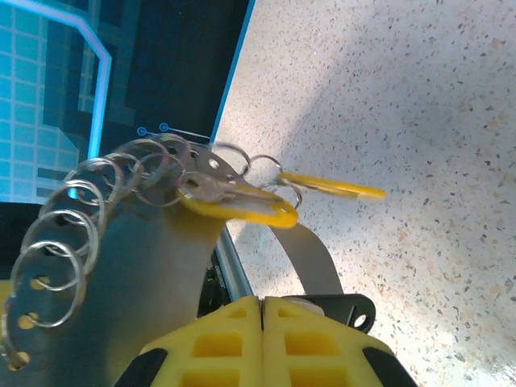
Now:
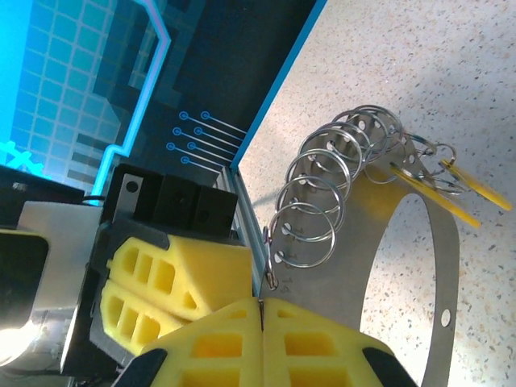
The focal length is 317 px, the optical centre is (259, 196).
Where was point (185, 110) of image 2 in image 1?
[142, 125]
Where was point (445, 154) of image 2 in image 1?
[372, 113]
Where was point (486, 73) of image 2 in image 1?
[398, 20]
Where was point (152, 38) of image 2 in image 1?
[92, 58]
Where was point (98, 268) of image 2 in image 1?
out of view
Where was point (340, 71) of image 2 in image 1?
[276, 54]
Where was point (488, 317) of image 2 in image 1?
[432, 278]
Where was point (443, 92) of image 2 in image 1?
[363, 50]
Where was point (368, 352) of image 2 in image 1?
on the gripper
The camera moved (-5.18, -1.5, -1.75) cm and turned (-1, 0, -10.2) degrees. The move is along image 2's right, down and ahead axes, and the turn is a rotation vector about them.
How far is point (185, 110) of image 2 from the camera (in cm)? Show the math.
Match in image 1: (142, 125)
Lens distortion: small
Corrected for the turn = (142, 125) rotated by (1, 0, 10.2) degrees = (156, 99)
Disparity in x = 156 − 185 = -29 px
Pixels from centre = 156 − 259 = -103 px
Depth = (focal length × move right − pixels from centre × move ahead) ÷ disparity = (317 × (-5.18) − (-103) × (-1.75)) ÷ (-29) = (-1642.06 − 180.25) ÷ (-29) = -1822.31 ÷ (-29) = 62.8 cm
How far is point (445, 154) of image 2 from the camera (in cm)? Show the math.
Match in image 1: (372, 113)
Lens distortion: small
Corrected for the turn = (372, 113) rotated by (1, 0, 10.2) degrees = (386, 129)
Disparity in x = 386 − 445 = -59 px
Pixels from centre = 386 − 259 = 127 px
Depth = (focal length × move right − pixels from centre × move ahead) ÷ disparity = (317 × (-5.18) − 127 × (-1.75)) ÷ (-59) = (-1642.06 − (-222.25)) ÷ (-59) = -1419.81 ÷ (-59) = 24.1 cm
